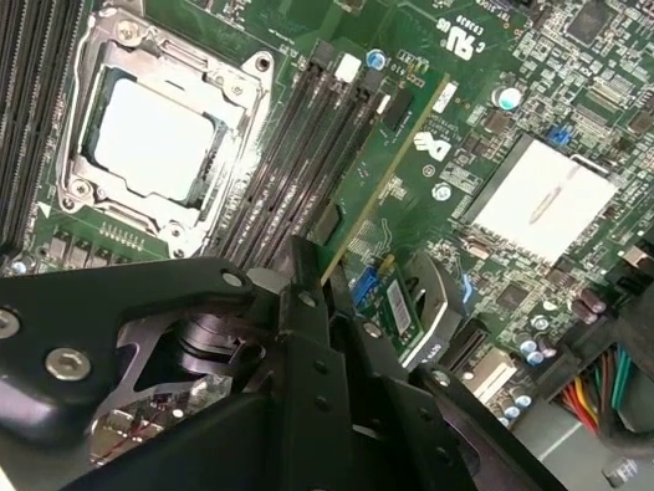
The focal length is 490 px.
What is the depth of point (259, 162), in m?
0.213
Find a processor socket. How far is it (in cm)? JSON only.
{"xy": [167, 118], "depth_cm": 20.1}
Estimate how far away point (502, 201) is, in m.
0.203
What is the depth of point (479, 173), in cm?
21.1
